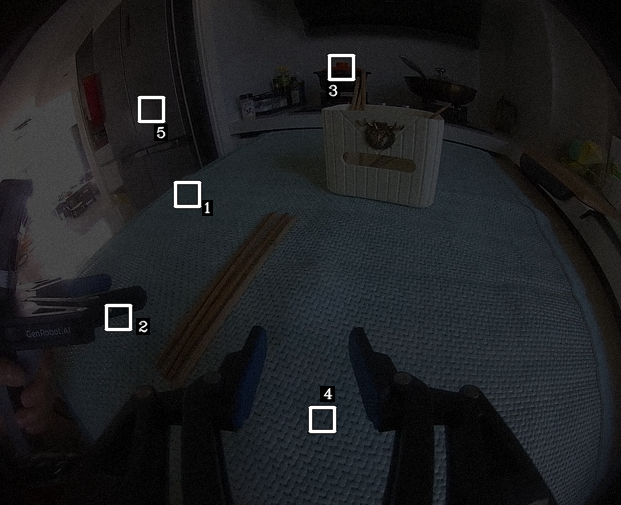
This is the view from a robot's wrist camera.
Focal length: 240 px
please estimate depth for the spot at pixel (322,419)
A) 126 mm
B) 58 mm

A

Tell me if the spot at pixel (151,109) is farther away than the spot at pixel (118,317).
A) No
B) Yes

B

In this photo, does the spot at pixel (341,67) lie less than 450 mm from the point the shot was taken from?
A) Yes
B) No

B

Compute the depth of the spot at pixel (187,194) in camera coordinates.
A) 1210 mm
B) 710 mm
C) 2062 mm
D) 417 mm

D

